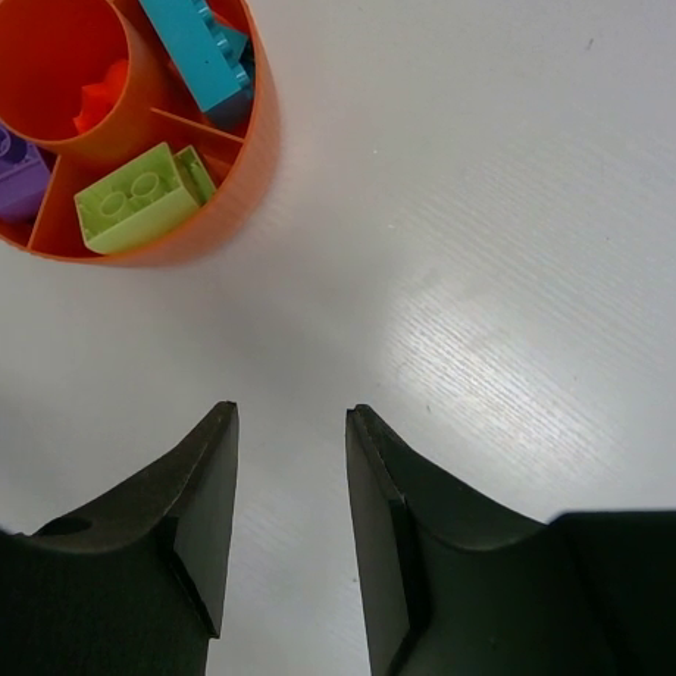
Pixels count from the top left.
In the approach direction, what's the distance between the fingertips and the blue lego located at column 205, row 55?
15.9 centimeters

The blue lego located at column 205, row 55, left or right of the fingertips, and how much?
left 3.5 centimeters

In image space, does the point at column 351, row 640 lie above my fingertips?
no

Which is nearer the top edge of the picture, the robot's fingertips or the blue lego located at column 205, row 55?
the blue lego located at column 205, row 55

